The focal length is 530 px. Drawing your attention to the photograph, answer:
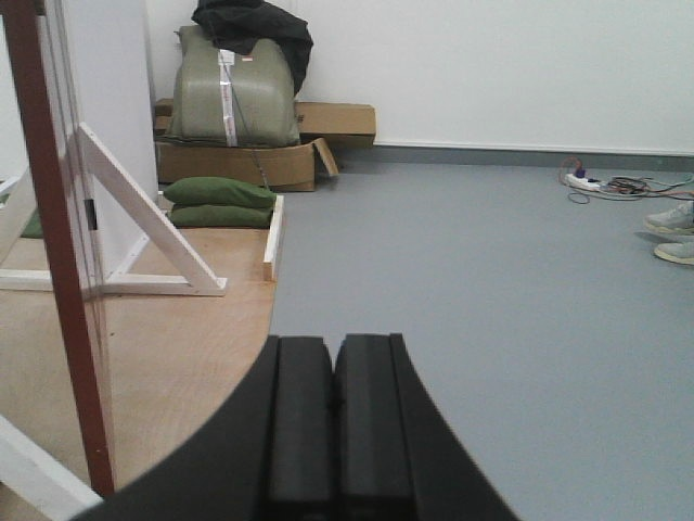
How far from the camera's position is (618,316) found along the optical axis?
184.3cm

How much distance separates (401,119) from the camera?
3191 millimetres

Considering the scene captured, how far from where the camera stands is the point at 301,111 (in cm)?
291.4

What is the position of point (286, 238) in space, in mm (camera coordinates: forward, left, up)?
(2293, 203, -9)

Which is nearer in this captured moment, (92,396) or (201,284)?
(92,396)

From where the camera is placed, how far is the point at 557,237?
2.410m

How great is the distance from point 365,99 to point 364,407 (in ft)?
10.320

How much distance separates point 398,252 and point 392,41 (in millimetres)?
1384

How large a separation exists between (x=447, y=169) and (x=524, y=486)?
223.1 centimetres

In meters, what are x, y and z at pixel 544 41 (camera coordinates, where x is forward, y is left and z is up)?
(2.991, -1.166, 1.076)

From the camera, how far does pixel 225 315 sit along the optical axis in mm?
1719

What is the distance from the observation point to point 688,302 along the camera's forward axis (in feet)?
6.374

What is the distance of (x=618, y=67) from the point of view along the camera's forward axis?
3.060 meters

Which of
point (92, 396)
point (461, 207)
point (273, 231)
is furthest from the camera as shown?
point (461, 207)

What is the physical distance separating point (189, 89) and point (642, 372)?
7.084 ft

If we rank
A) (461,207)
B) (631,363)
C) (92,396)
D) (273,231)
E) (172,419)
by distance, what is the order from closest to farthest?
(92,396), (172,419), (631,363), (273,231), (461,207)

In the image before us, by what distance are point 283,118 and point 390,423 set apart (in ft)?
8.547

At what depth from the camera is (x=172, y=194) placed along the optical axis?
225.4 cm

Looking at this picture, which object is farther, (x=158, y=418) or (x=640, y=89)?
(x=640, y=89)

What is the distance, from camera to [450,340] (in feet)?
5.510

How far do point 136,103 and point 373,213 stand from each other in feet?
3.757

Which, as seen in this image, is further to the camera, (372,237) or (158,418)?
(372,237)

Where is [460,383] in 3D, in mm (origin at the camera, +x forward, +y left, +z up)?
(1497, -351, -411)
